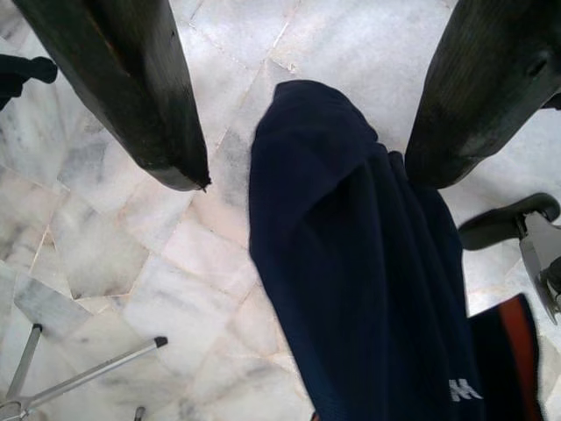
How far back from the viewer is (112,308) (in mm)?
1040

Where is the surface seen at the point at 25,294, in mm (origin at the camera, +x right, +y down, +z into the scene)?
(-814, 244, 1098)

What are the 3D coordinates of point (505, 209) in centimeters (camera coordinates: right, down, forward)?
(46.3, -1.7, 71.6)

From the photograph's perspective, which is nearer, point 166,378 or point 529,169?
point 529,169

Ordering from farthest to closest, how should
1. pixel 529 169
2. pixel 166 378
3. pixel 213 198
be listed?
1. pixel 166 378
2. pixel 213 198
3. pixel 529 169

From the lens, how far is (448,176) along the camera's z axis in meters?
0.09

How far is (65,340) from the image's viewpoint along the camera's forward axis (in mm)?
1118

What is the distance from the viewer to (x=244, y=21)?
0.75 metres

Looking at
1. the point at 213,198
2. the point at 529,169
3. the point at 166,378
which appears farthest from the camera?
the point at 166,378

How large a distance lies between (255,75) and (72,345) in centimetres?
101.5

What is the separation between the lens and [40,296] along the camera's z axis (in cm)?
108.7

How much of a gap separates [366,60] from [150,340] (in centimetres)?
92.9

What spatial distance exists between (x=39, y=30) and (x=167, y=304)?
100.6 cm

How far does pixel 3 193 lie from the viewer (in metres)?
1.01

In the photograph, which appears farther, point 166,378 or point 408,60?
point 166,378

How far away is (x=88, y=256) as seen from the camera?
1006 millimetres

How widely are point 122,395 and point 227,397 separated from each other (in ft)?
1.22

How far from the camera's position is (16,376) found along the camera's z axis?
906 mm

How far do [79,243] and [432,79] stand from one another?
3.669 ft

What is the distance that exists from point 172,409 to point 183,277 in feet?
1.55

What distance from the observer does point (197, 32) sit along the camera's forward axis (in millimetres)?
773

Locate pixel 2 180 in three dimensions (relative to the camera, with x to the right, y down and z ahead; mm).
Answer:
(-808, -108, 997)
